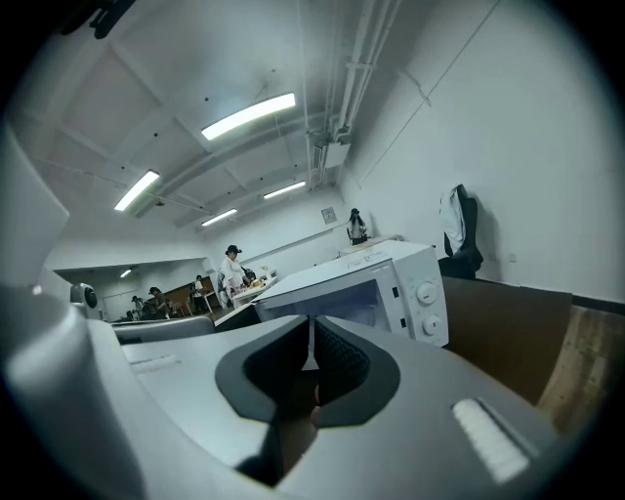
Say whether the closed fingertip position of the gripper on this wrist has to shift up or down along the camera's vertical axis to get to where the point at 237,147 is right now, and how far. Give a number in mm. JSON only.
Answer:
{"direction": "up", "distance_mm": 2089}

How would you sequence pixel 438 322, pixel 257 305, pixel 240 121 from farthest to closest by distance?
pixel 240 121
pixel 257 305
pixel 438 322

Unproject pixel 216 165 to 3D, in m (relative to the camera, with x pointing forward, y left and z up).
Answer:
(2.534, 1.994, 1.699)

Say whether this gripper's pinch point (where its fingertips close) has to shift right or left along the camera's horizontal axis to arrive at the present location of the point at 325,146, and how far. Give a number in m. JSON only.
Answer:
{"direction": "right", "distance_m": 0.295}

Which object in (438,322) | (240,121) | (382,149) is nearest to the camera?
(438,322)

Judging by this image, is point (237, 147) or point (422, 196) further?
point (237, 147)

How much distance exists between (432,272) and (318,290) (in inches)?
9.49

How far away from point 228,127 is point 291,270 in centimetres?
474.7

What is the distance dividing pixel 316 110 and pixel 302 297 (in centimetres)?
340.8

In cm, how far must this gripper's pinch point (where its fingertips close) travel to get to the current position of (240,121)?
225.9

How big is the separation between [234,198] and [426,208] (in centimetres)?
483.5

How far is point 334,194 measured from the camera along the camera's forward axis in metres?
5.437

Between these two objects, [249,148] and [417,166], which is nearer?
[417,166]

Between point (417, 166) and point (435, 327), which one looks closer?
point (435, 327)

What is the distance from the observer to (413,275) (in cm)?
25.6

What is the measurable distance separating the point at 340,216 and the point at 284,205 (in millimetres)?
2143

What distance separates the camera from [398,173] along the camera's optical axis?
206.7cm

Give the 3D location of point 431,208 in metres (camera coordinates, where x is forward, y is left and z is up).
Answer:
(1.704, -1.661, 0.539)

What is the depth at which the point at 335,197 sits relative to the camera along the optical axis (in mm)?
5439

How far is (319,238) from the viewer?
5483mm

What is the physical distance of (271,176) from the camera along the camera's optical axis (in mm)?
4186

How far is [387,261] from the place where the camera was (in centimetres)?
29.1

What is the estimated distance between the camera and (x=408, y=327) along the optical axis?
28.0 cm

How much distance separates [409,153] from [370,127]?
103.4cm

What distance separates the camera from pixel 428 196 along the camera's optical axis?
1675 mm

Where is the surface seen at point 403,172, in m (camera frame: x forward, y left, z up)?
(1.943, -1.425, 1.163)

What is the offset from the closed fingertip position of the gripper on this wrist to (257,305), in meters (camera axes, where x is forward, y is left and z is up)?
(0.244, 0.133, -0.096)
